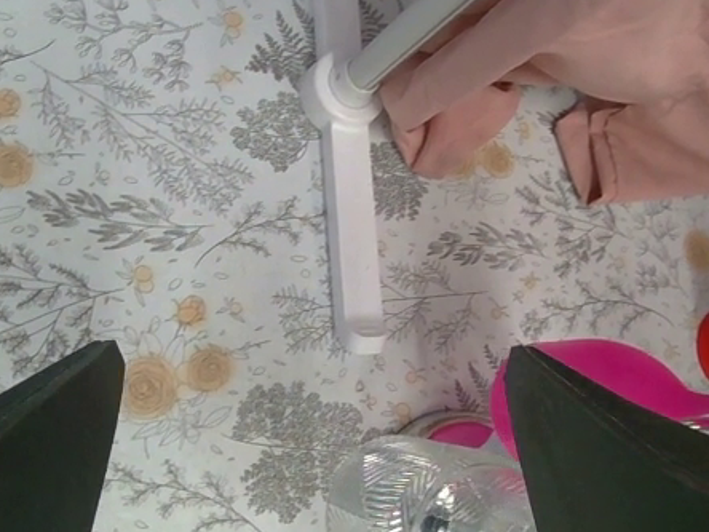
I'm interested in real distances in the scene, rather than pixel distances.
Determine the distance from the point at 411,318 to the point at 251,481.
0.161 m
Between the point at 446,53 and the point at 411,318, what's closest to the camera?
the point at 446,53
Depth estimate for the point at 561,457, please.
0.117 m
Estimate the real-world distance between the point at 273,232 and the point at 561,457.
0.370 m
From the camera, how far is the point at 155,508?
0.412 m
